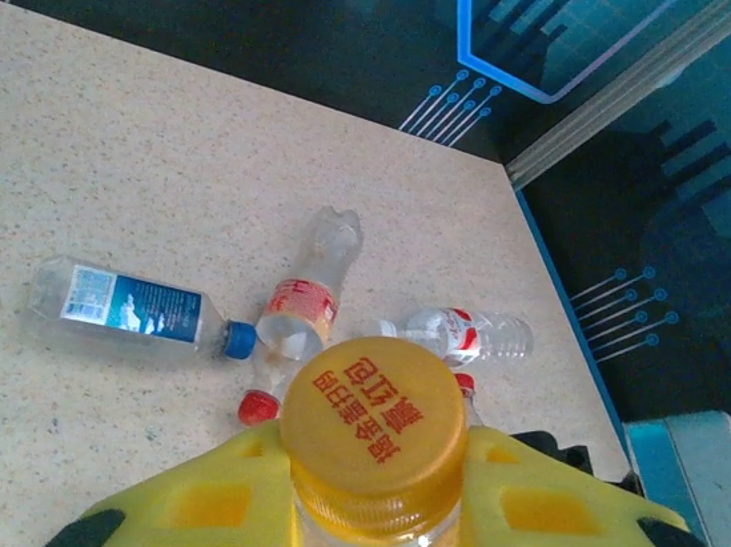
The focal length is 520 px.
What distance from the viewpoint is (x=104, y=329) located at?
14.10 inches

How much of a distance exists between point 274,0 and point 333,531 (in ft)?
1.97

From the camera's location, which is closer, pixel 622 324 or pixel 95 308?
pixel 95 308

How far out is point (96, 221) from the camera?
0.44m

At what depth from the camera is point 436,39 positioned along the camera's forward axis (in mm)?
656

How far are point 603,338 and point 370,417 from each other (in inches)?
32.88

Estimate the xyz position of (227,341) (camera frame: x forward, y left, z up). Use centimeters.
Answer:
(41.7, 11.1, -5.4)

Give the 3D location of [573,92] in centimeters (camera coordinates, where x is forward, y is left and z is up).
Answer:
(80.9, -32.8, 28.6)

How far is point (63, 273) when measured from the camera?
356 millimetres

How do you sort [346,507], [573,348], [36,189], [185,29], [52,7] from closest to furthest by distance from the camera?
1. [346,507]
2. [36,189]
3. [52,7]
4. [185,29]
5. [573,348]

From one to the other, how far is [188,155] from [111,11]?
0.17 m

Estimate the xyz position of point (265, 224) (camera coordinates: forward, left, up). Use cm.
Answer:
(54.8, 10.5, 5.2)

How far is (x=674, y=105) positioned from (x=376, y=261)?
0.52 meters

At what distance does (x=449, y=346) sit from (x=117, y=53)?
463mm

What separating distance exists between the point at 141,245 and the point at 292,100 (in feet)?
1.04

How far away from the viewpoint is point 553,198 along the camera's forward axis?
0.91 m

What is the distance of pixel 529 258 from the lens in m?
0.84

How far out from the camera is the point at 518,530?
61 millimetres

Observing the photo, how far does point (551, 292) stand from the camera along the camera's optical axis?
0.83m

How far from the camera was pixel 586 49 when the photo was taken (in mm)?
732

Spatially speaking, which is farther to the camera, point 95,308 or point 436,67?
point 436,67

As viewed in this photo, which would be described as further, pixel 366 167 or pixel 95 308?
pixel 366 167

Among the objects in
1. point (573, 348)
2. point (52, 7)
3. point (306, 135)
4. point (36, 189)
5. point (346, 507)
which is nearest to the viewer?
point (346, 507)
